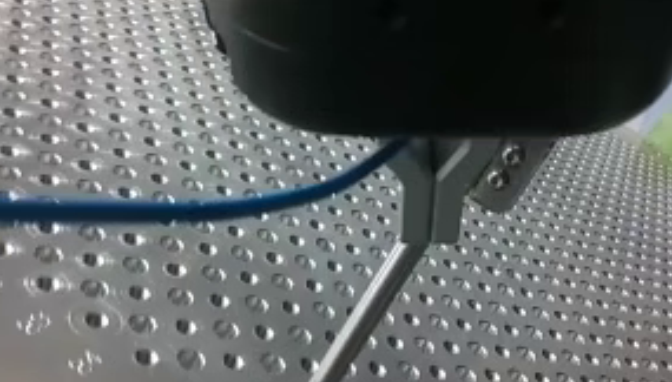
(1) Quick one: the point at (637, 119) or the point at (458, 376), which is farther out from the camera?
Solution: the point at (637, 119)
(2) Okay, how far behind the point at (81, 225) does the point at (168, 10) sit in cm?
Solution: approximately 20.3 cm
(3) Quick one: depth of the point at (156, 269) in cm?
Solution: approximately 25.9 cm
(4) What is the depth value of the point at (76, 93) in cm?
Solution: approximately 33.7 cm
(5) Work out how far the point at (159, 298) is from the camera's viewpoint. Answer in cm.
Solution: approximately 24.8 cm
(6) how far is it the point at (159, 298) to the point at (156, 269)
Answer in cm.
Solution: approximately 1.4 cm
